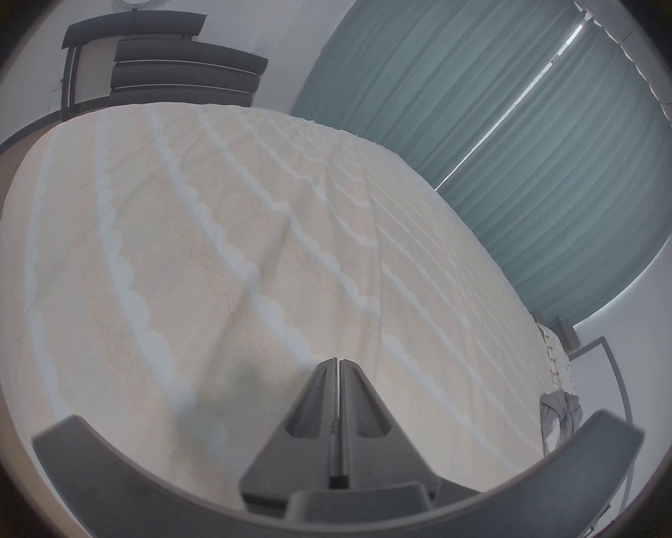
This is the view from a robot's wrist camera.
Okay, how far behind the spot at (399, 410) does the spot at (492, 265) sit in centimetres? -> 60.8
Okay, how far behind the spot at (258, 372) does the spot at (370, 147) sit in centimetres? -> 56.9
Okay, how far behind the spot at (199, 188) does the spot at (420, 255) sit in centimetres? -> 15.5
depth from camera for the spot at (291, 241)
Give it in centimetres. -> 17.7
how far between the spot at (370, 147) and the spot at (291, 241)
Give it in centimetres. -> 69.7
